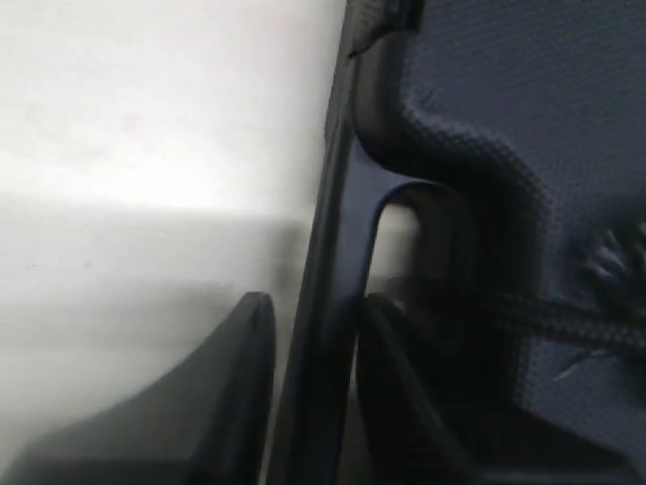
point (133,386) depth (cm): 14.9
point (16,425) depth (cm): 14.1
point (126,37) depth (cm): 15.6
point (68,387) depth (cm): 14.5
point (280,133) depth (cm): 16.5
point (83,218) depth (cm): 14.9
